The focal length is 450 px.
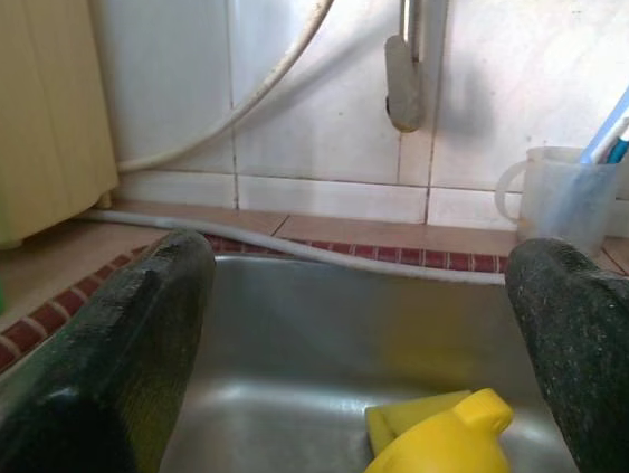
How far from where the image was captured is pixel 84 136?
39.7 cm

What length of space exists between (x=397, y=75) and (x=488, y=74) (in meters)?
0.105

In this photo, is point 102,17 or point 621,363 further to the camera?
point 102,17

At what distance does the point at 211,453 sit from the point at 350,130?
30.6 centimetres

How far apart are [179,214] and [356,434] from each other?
262 millimetres

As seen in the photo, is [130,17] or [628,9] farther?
[130,17]

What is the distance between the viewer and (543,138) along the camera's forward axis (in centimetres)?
38.5

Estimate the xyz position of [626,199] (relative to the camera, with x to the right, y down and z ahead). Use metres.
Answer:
(0.239, -0.028, 0.335)

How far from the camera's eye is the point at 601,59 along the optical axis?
35.5cm

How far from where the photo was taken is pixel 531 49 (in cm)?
36.3

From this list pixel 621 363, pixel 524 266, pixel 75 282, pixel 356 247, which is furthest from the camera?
pixel 356 247

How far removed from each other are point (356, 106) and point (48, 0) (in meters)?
0.257

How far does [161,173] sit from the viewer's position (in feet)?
1.530

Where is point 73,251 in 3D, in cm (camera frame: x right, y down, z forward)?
(-19.2, 1.1, 36.4)

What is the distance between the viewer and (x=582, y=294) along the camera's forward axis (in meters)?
0.072

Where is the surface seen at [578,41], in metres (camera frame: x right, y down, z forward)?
(0.214, -0.158, 0.354)

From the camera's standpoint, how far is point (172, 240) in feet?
0.286

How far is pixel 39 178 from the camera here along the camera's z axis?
346mm

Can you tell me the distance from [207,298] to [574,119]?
1.263 ft

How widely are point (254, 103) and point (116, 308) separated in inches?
14.24

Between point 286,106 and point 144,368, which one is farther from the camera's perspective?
point 286,106

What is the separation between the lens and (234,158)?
0.448m

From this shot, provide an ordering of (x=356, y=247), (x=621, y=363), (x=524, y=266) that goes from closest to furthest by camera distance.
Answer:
(x=621, y=363)
(x=524, y=266)
(x=356, y=247)
